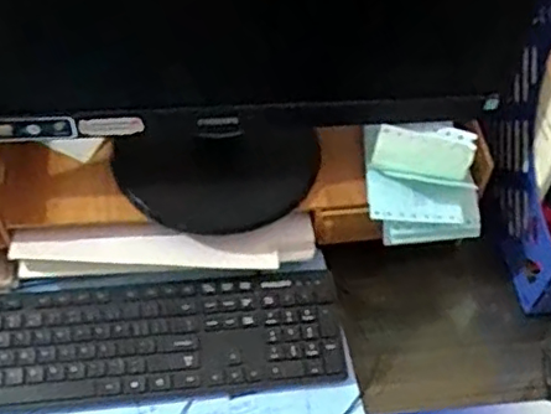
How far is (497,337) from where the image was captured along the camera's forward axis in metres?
0.783

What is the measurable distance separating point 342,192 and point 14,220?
321 mm

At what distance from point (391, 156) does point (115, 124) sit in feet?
0.840

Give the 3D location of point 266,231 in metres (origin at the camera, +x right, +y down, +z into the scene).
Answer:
(-0.008, 0.025, 0.720)

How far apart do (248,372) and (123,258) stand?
0.171 m

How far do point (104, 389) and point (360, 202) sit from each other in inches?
12.34

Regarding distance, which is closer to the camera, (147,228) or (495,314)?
(147,228)

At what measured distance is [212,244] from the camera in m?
0.726

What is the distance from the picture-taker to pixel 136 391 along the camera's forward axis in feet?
2.260

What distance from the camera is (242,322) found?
0.724 meters

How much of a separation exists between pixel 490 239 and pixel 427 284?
0.087 m

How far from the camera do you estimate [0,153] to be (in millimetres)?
700

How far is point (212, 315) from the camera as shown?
729 mm

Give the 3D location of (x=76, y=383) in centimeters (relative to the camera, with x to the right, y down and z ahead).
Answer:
(-19.2, 17.1, 69.1)

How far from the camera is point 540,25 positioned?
694 mm

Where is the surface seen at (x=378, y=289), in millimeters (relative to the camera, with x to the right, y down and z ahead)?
(116, 93, 800)

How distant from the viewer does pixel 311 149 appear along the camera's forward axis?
0.700 metres

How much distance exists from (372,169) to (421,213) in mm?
66

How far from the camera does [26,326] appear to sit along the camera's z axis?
719mm

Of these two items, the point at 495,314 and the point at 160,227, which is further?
the point at 495,314
